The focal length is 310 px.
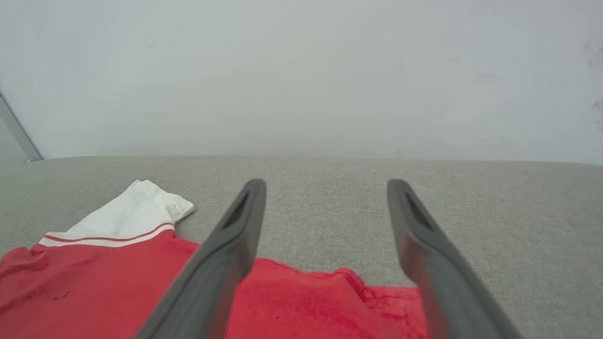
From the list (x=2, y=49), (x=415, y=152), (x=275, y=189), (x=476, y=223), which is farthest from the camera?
(x=2, y=49)

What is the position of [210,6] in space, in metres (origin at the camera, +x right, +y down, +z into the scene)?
(-0.170, -0.308, 0.589)

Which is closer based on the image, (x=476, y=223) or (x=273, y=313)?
(x=273, y=313)

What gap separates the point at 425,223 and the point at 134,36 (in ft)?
2.49

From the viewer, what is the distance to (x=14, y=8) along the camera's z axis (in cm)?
71.0

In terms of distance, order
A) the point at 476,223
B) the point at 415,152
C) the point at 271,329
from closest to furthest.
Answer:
the point at 271,329, the point at 476,223, the point at 415,152

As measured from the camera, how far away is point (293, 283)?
0.26m

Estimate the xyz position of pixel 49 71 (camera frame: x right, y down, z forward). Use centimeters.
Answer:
(-62.7, -24.4, 78.7)

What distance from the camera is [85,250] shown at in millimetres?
337

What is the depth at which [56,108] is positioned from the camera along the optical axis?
85.3 centimetres

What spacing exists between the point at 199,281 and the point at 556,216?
0.37 meters

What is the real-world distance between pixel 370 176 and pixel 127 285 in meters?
0.30

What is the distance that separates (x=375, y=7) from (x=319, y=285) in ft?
1.55

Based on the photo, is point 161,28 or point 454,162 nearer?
point 454,162

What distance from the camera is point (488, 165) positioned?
1.337 ft

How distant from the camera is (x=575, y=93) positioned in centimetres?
50.2

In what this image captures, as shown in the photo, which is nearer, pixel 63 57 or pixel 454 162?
pixel 454 162

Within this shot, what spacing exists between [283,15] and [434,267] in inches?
22.85

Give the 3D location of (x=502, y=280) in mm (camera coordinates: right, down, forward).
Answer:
(169, 94, 246)

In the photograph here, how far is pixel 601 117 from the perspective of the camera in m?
0.51

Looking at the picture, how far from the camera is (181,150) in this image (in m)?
0.80

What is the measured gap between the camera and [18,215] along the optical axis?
0.44m

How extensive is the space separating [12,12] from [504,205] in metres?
1.05
